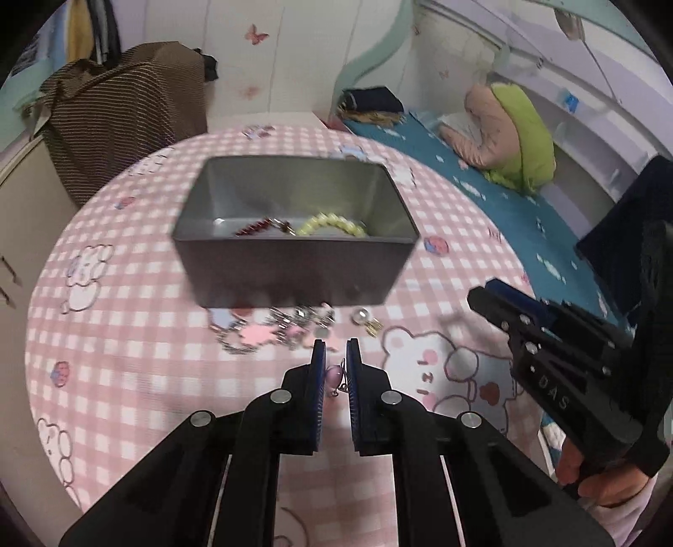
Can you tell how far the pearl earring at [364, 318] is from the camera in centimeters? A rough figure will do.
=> 18
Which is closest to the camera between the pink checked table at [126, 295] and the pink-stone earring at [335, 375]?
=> pink-stone earring
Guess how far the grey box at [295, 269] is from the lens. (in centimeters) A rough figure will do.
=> 15
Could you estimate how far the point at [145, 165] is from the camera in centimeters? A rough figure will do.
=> 27
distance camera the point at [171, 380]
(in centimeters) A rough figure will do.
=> 13
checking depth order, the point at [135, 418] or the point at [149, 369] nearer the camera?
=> point at [135, 418]
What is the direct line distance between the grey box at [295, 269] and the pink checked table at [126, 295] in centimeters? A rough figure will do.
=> 15
